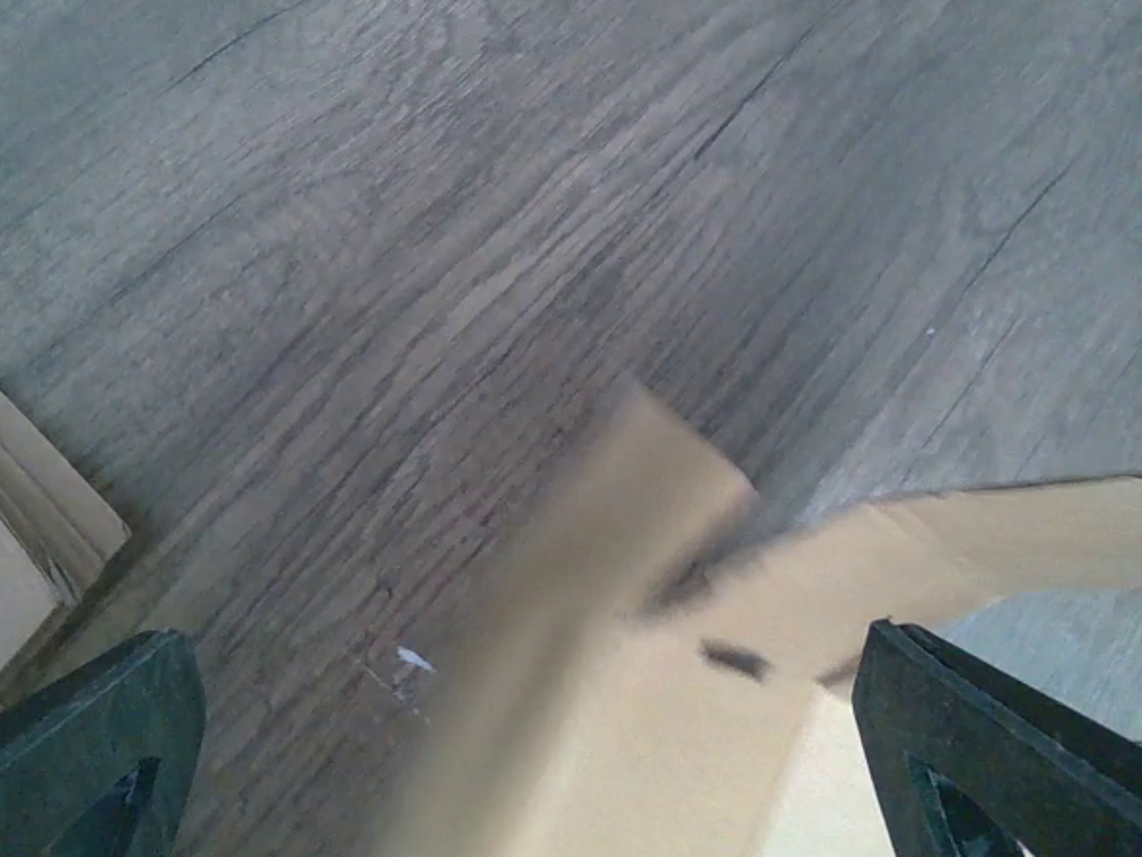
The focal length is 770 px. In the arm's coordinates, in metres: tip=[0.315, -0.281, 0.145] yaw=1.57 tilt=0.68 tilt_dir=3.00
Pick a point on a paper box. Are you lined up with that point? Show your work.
Paper box: at (602, 729)
Where the gripper would land, going straight down: (478, 623)
Offset right in the picture ≈ 0.036 m
Offset up in the picture ≈ -0.031 m
Picture right, in the arm's axes = (cos(yaw), sin(yaw)) = (cos(1.57), sin(1.57)) = (0.001, 1.000)
Picture up, in the arm's axes = (-sin(yaw), cos(yaw)) = (-1.000, 0.001)
Move = offset right · picture right + offset up · picture up = 0.036 · (0.001, 1.000) + (-0.031) · (-1.000, 0.001) = (0.031, 0.036) m
Goal = tip + move = (0.315, -0.281) + (0.031, 0.036) = (0.346, -0.245) m
Distance to move = √(0.031² + 0.036²) = 0.048 m
Lined up (within 0.02 m)? 0.048 ≥ 0.02, so no
